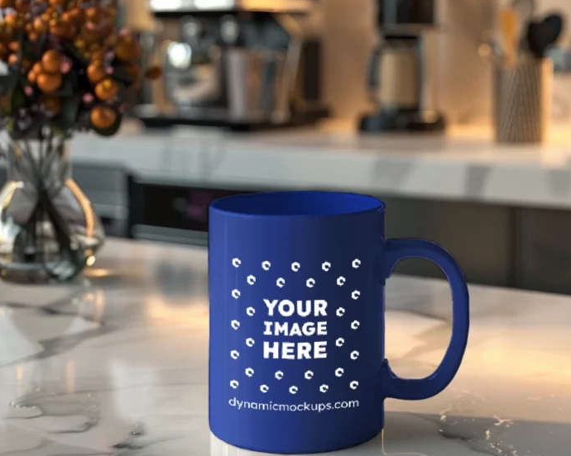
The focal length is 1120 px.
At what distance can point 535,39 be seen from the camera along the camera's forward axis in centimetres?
233

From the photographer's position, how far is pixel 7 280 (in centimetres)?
112

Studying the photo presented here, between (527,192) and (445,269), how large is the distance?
1342 mm

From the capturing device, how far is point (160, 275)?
1156 mm

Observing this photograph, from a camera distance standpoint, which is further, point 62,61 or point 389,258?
point 62,61

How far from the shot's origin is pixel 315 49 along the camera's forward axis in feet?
9.21

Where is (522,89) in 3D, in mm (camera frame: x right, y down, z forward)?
(487, -285, 2285)

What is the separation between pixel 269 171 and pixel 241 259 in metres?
1.62

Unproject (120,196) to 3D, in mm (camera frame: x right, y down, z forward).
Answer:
(-363, -70, 2477)

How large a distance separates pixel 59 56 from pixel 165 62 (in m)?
1.72

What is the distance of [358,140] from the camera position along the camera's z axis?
7.98ft

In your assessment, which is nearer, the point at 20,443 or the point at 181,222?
the point at 20,443

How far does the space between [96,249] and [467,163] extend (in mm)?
1036

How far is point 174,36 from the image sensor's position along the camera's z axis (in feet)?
10.1

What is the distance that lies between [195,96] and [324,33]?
0.42 m

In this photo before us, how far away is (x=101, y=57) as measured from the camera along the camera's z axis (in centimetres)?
106

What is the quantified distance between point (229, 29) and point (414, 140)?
24.0 inches

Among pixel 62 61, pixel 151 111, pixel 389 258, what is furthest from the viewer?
pixel 151 111

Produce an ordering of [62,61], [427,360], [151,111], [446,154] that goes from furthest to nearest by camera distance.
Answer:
[151,111], [446,154], [62,61], [427,360]

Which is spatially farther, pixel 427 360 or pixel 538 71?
pixel 538 71

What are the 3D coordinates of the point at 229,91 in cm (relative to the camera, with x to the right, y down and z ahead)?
(-13, -32, 264)

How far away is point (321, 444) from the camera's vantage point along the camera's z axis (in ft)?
2.16

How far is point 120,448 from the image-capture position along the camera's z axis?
26.6 inches
